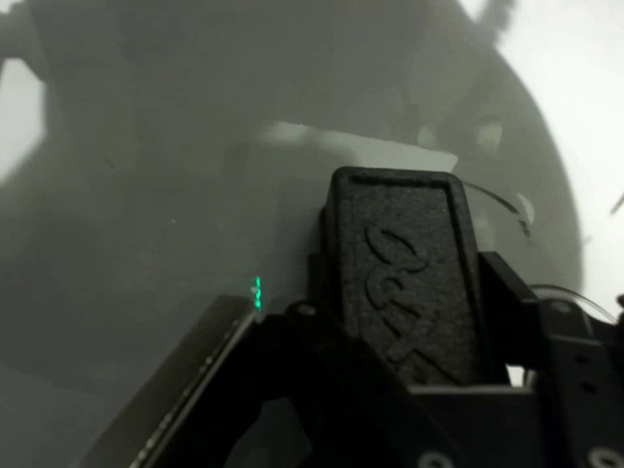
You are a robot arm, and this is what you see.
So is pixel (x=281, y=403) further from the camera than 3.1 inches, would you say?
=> yep
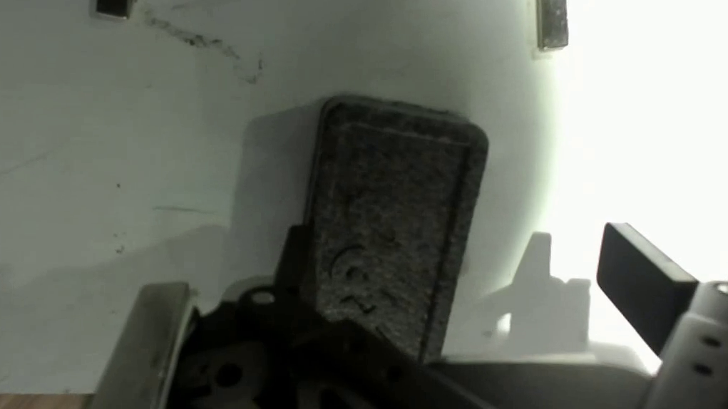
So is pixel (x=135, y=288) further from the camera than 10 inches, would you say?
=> nope
